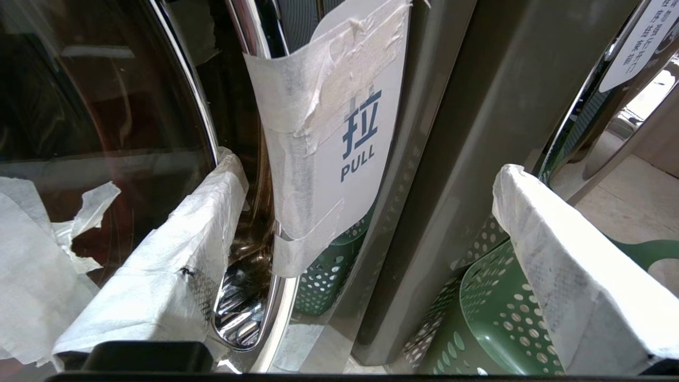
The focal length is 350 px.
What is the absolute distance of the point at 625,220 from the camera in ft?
3.36

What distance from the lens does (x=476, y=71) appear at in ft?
0.65

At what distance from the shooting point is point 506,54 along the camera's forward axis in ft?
0.62
